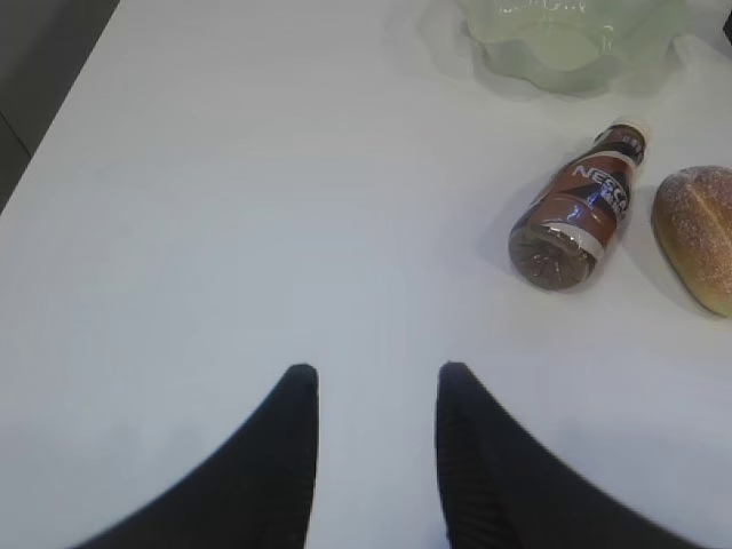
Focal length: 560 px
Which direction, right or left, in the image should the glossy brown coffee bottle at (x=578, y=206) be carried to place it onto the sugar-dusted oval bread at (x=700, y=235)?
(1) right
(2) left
1
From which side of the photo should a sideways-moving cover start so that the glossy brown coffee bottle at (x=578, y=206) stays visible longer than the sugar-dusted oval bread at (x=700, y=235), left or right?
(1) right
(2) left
1
